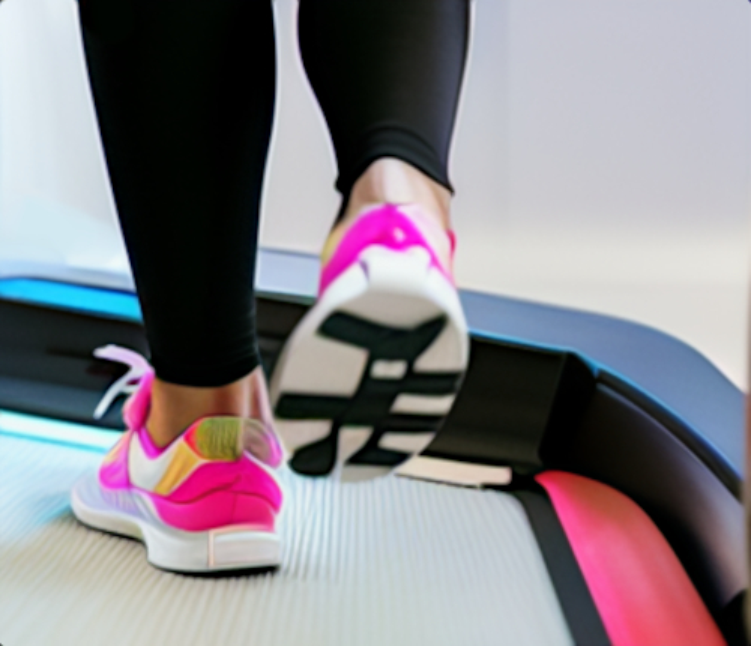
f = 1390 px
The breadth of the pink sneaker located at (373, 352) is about 9.9 cm.
